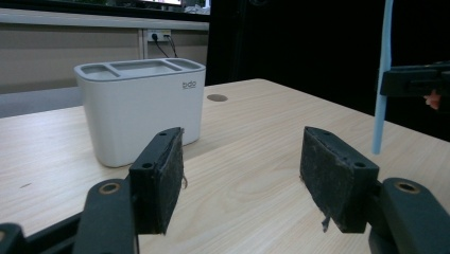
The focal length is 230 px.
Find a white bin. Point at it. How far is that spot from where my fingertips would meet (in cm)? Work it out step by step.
Where the fingertips would meet: pixel (244, 142), depth ≈ 11.4 cm
White bin: pixel (142, 93), depth ≈ 25.5 cm
Ahead = object depth - fingertip depth = 25.5 - 11.4 = 14.1 cm
Right of the fingertips ≈ -10.1 cm
Down from the fingertips ≈ -4.5 cm
Total distance = √(ahead² + right² + down²) = √(14.1² + (-10.1)² + (-4.5)²) = 17.9 cm
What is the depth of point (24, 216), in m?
0.209
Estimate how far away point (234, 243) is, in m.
0.204
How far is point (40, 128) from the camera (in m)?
0.348
